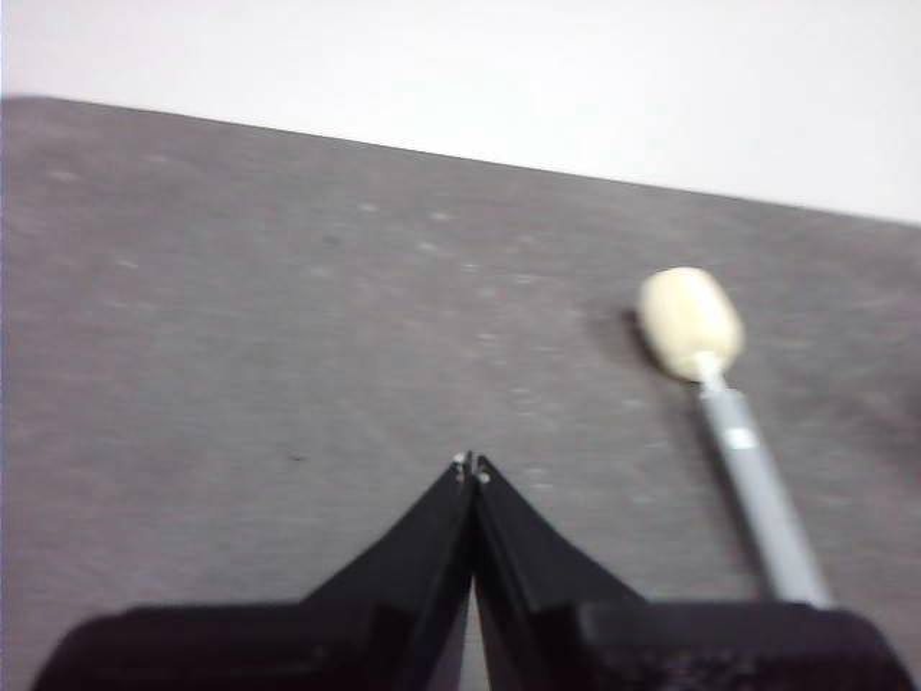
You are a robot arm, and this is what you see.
| the cup brush at (727,425) left-right relation to gripper | Right |
| sensor-to-cup brush at (727,425) distance | 36 cm |
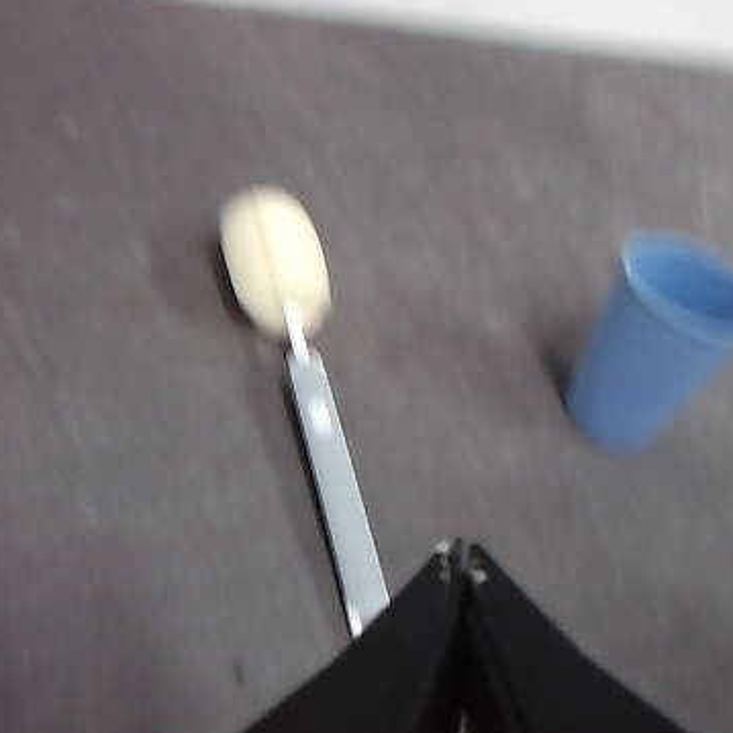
| the cup brush at (307,391) left-right relation to gripper | Left |
| sensor-to-cup brush at (307,391) distance | 47 cm |
